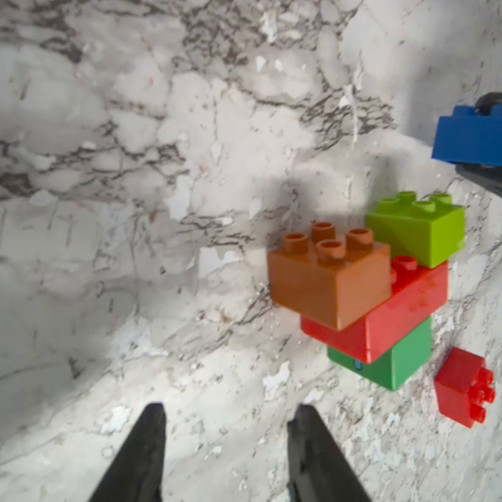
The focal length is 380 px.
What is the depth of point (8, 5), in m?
0.089
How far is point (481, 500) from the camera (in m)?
0.350
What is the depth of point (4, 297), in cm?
9.4
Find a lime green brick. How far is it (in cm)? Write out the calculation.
Pixel: (419, 226)
Edges: (366, 225), (464, 233)
Size in pixels = √((464 - 366)² + (233 - 225)²) = 98 px
Physical size ≈ 4.2 cm
Depth = focal length · physical size / size in pixels = 380 · 4.2 / 98 = 16.3 cm
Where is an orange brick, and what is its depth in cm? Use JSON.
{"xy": [330, 277], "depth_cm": 12.1}
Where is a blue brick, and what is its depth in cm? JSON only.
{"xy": [493, 138], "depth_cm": 14.5}
